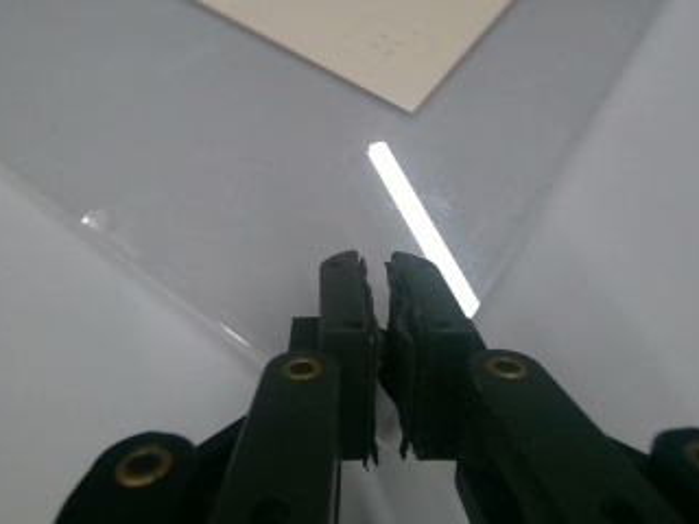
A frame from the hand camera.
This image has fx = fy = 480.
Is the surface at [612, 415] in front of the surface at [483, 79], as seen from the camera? yes
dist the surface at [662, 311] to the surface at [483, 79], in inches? 3.9 inches
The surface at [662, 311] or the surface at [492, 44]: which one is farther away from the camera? the surface at [492, 44]
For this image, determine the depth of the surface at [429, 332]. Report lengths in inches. 3.1 inches
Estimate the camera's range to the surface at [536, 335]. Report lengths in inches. 4.8 inches
